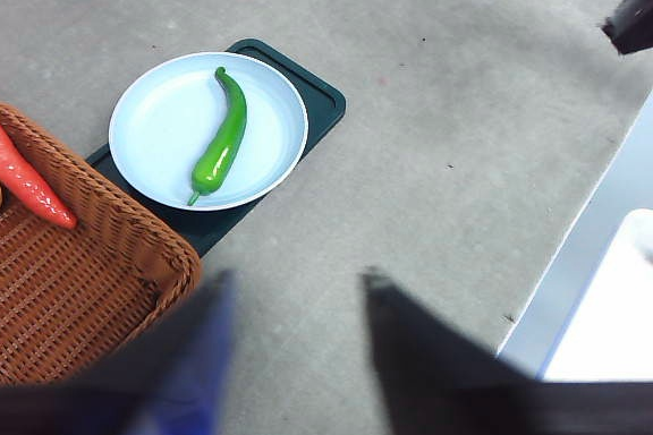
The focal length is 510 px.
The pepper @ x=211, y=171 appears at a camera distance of 49.6 centimeters.
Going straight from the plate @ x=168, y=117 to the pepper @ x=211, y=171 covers 10.2 centimeters.
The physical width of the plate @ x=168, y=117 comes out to 19.8 centimeters.
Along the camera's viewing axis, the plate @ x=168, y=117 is 55.6 centimeters out.
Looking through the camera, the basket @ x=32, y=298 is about 44.2 centimeters away.
